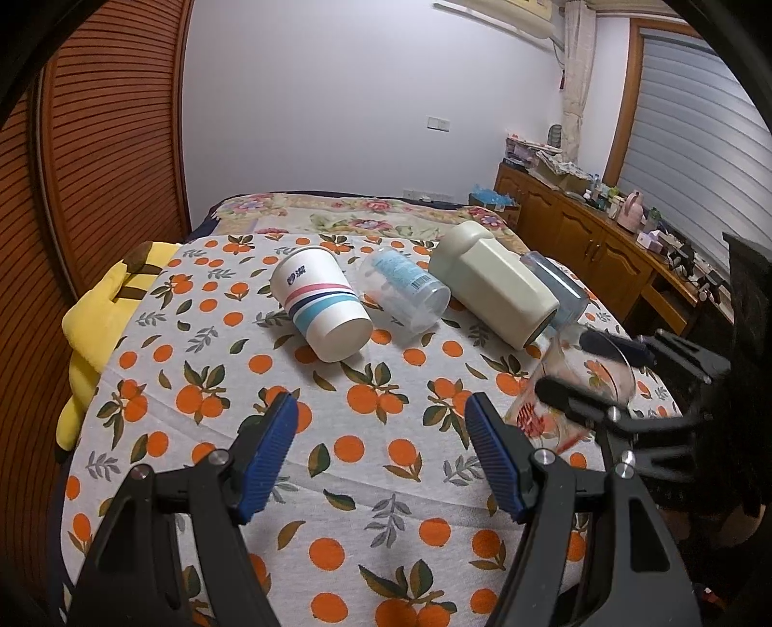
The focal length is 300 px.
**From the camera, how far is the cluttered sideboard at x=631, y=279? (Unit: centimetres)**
106.6

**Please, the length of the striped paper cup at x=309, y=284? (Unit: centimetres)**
10.1

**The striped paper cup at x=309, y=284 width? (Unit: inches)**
2.2

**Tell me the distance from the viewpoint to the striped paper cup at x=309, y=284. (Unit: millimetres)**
231

